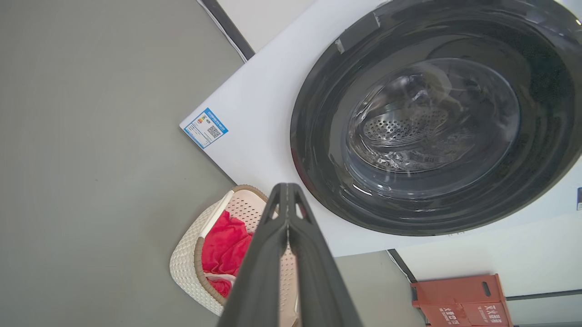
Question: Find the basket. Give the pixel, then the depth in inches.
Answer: (186, 263), 15.9 inches

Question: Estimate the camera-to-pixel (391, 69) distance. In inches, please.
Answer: 14.9 inches.

